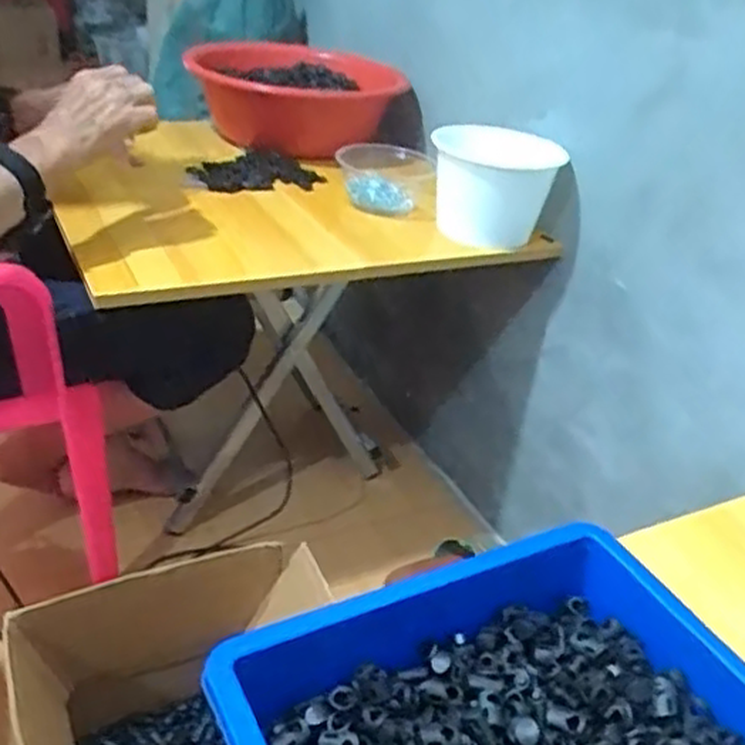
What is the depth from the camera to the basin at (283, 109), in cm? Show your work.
Opposite edges: (184, 52), (407, 90)
True size parallel to the image plane ≈ 33.5 cm
Size in the image = sqrt((407 - 184)^2 + (90 - 52)^2) = 226 px
Focal length ≈ 790 px
Distance from the camera = focal length * true size / size in the image = 790 * 33.5 / 226 = 117.1 cm
